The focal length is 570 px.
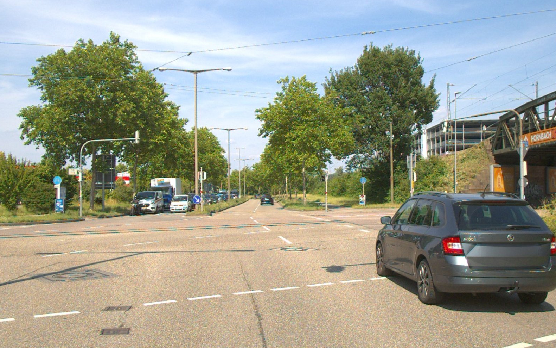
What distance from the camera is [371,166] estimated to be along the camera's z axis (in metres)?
62.3

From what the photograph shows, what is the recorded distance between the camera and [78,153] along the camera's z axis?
1923 inches

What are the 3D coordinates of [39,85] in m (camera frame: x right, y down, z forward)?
(-18.05, -6.39, 42.96)

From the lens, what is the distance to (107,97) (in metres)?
43.5

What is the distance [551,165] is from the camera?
63.1 metres

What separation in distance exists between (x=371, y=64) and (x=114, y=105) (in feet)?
101

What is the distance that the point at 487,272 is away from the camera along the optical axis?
6.72 meters

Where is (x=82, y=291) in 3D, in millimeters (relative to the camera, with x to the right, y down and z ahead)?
(-2923, 1676, 8448)

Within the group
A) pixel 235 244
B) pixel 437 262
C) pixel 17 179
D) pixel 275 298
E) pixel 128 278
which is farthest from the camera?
pixel 17 179

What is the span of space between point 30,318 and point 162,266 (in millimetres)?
4763

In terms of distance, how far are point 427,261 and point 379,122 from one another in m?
54.4

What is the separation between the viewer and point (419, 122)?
68473mm

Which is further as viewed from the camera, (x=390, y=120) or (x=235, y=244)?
(x=390, y=120)

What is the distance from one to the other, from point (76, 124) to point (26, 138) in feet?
16.7

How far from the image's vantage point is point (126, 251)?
14202 millimetres

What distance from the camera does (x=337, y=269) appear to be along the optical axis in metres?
10.9

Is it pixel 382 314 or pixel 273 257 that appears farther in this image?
pixel 273 257

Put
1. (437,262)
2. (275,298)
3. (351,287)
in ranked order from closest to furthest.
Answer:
1. (437,262)
2. (275,298)
3. (351,287)

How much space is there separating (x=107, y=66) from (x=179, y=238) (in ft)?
98.0

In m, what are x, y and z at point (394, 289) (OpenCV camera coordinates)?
(1.78, 1.69, 8.69)

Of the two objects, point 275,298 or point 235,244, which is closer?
point 275,298

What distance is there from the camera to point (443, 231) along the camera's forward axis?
23.9ft

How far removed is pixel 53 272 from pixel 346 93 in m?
54.9
